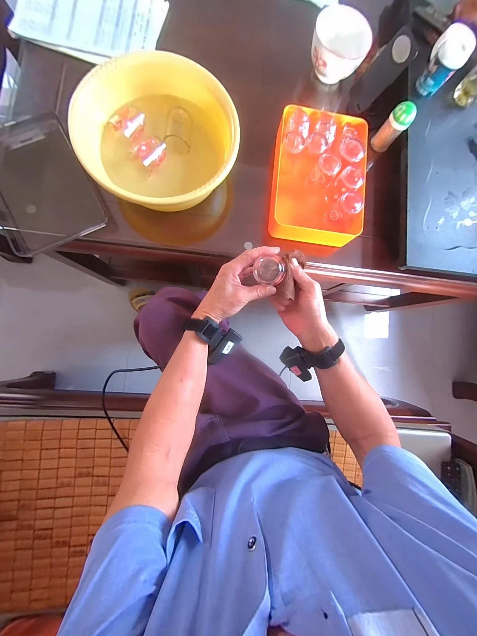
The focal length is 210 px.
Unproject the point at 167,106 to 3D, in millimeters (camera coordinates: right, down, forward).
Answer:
(-150, -446, 448)

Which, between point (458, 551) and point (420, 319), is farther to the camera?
point (420, 319)

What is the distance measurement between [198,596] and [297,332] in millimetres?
318

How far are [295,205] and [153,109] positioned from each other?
1.178 feet

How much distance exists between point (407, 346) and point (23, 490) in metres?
1.580

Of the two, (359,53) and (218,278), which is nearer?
(218,278)

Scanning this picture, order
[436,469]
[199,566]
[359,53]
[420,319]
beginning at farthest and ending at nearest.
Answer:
[420,319], [436,469], [359,53], [199,566]

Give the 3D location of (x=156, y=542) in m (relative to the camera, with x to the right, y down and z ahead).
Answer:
(-0.085, 0.231, 0.220)

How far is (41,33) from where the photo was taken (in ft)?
1.485

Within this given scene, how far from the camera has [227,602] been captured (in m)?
0.174

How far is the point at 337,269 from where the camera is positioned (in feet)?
1.900

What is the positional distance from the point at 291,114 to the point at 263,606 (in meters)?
0.721

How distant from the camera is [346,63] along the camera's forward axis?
0.483 metres

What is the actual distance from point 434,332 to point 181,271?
1.295 meters

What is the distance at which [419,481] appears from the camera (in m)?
0.251

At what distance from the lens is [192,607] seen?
0.589ft

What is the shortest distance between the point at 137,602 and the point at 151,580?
1.7 cm

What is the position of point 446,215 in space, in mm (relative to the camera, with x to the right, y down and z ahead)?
(472, -233, 484)

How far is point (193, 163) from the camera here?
1.487 ft

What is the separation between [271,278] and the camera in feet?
1.112

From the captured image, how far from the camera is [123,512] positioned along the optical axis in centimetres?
23.4

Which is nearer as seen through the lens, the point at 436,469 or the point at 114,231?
the point at 114,231

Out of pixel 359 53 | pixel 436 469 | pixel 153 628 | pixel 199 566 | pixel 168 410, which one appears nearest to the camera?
pixel 153 628
